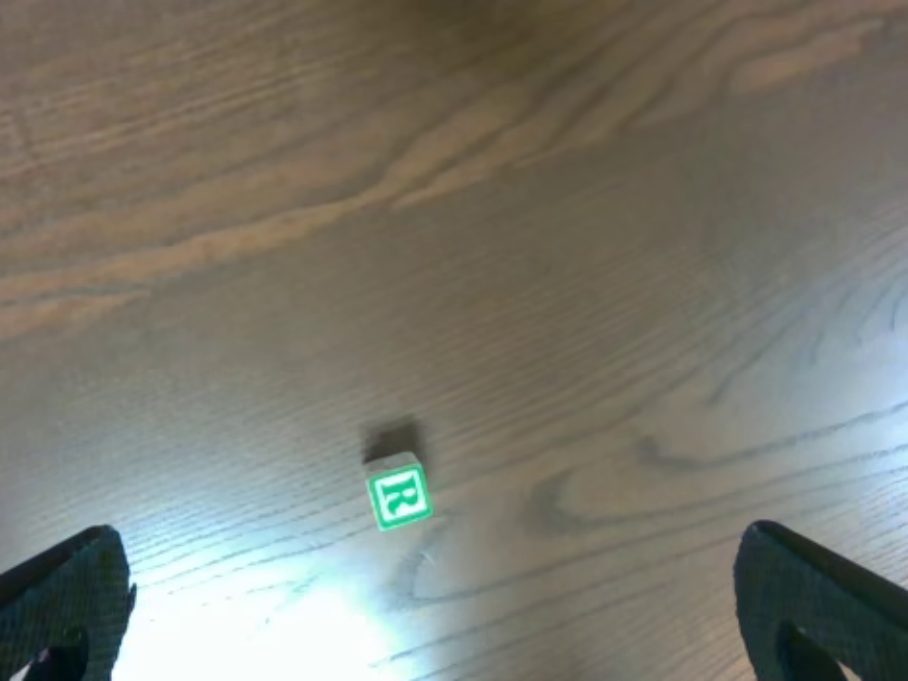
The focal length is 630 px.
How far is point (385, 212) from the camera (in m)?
0.353
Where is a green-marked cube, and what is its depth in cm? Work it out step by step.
Pixel: (399, 493)
Opposite edges: (393, 470), (407, 524)
Span in pixels = √((407 − 393)² + (524 − 470)²) = 56 px
Actual span ≈ 3.1 cm
Depth = focal length × actual span / span in pixels = 630 × 3.1 / 56 = 34.9 cm
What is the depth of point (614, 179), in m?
0.375
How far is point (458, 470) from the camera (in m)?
0.368
